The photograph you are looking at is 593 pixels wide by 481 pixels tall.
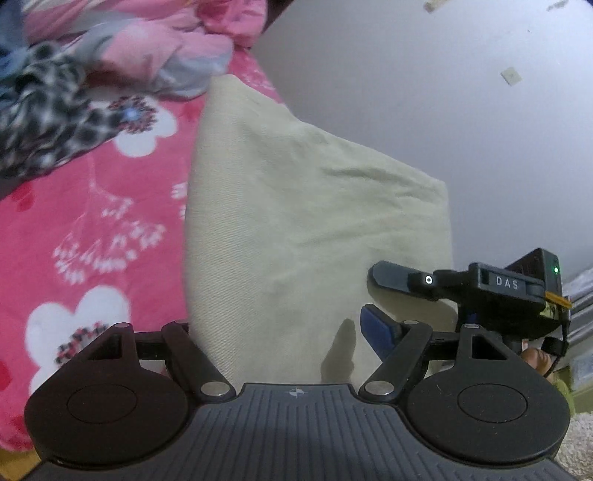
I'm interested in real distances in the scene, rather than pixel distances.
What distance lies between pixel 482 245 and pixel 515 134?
61.0 cm

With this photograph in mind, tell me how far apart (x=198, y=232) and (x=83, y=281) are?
366 millimetres

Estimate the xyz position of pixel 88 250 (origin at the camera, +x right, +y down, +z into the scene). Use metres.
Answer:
(-0.332, 0.009, 0.347)

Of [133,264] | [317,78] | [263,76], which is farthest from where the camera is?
[317,78]

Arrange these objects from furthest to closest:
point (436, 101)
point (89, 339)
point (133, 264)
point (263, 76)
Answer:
point (436, 101) → point (263, 76) → point (133, 264) → point (89, 339)

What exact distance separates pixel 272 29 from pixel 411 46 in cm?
113.7

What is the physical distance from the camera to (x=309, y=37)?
59.48 inches

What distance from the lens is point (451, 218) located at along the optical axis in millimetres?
1295

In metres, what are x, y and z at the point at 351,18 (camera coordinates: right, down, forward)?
(0.335, -1.426, 1.286)

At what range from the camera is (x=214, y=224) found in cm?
10.7

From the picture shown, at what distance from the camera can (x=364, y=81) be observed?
138.8cm

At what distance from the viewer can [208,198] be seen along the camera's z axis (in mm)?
108

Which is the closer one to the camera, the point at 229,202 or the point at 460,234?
the point at 229,202

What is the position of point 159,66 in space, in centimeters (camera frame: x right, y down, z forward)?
(-32.0, -41.2, 48.0)

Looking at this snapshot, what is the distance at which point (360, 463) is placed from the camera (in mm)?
40

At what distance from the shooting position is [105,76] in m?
0.415

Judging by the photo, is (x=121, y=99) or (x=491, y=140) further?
(x=491, y=140)

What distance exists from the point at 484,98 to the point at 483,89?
0.161 feet

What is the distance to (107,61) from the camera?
0.363 metres

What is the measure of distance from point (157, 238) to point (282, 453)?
46.6cm

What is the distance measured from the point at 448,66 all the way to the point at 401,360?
1572 millimetres

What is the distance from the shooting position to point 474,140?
1109 millimetres

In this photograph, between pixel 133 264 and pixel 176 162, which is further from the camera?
pixel 176 162
